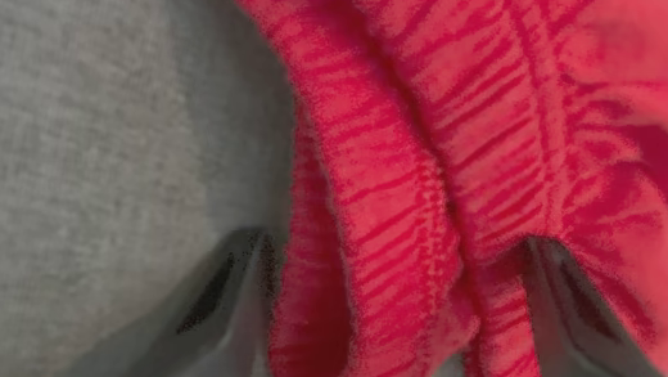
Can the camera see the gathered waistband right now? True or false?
True.
